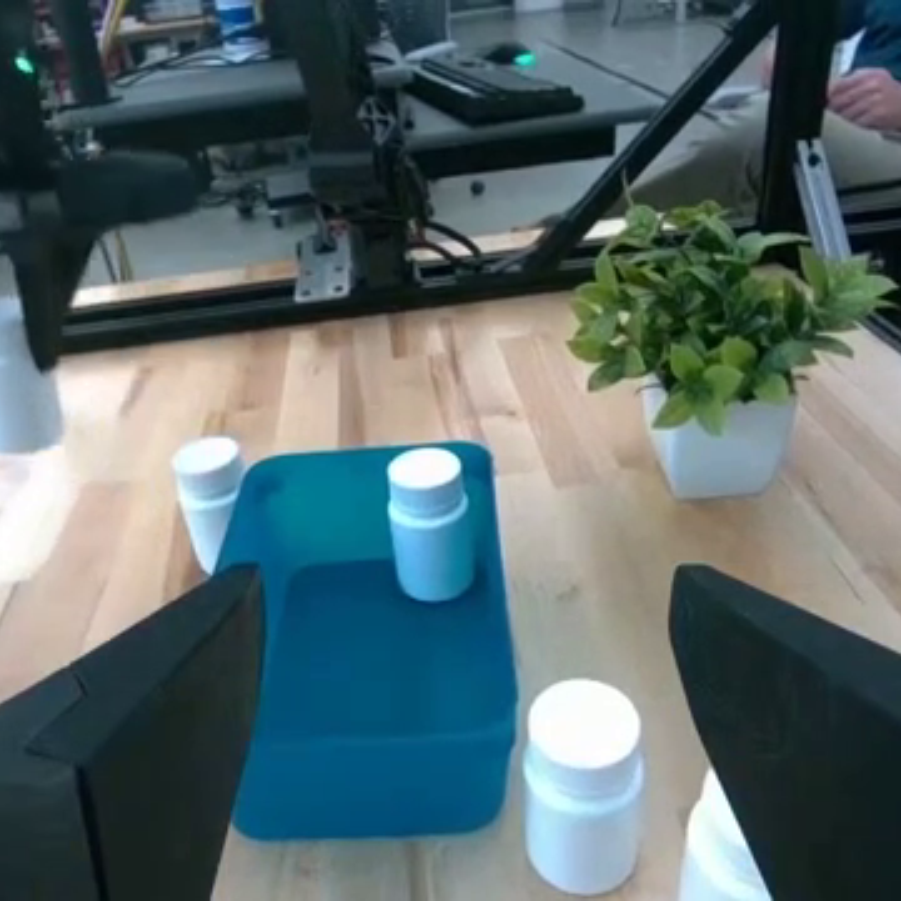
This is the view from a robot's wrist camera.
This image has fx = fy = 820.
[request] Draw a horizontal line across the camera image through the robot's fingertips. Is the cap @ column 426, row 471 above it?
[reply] yes
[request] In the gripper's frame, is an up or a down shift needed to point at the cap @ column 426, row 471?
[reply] down
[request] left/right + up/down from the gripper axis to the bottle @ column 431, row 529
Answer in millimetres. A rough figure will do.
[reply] 4 right, 96 down
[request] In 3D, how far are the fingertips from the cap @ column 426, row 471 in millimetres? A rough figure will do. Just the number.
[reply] 256
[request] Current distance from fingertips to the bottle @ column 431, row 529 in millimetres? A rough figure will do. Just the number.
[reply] 255
